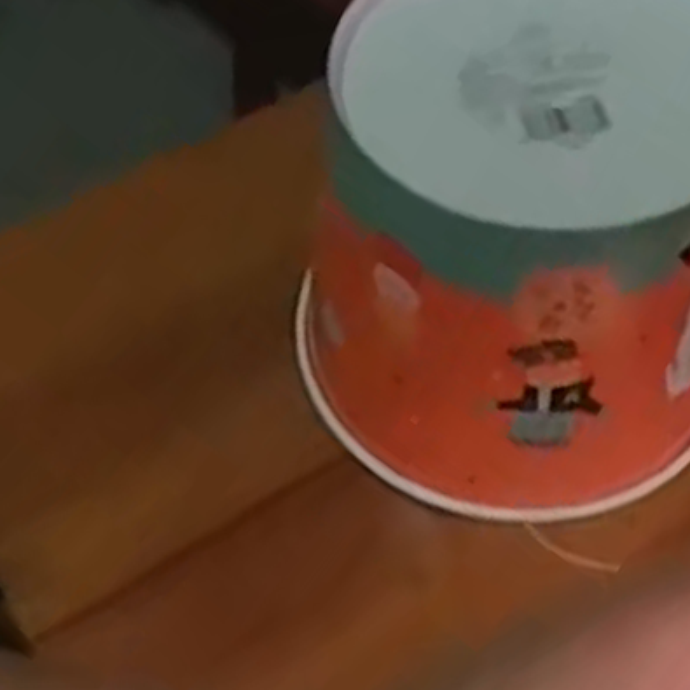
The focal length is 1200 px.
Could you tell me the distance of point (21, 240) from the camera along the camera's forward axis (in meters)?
0.505

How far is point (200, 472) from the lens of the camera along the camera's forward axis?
433 mm

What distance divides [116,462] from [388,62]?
0.176 m

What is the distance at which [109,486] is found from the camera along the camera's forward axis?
431 millimetres

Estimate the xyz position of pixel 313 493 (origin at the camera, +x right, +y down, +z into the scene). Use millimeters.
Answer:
(-11, 52, 425)

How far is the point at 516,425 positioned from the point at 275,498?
9.1 cm

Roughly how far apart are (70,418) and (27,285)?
5.8cm

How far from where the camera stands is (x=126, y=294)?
46.5cm

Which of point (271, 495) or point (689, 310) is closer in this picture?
point (689, 310)

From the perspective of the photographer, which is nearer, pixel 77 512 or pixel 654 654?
pixel 654 654

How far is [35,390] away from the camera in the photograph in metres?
0.450

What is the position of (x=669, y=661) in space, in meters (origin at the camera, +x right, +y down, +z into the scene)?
(0.043, 0.041, 0.160)

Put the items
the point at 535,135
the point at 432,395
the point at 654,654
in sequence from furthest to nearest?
the point at 432,395
the point at 535,135
the point at 654,654

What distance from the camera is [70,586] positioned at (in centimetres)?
41.2

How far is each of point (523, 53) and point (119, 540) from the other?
0.215 metres

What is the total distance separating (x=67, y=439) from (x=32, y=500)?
0.025m

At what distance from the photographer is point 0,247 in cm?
50.1

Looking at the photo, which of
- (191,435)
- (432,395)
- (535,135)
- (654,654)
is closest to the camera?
(654,654)

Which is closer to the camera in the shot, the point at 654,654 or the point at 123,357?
the point at 654,654

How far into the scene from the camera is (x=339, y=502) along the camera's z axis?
0.428 m

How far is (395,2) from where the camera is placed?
0.383 meters

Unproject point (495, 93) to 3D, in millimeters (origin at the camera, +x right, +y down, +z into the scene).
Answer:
(46, -77, 366)

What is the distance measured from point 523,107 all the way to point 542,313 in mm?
64
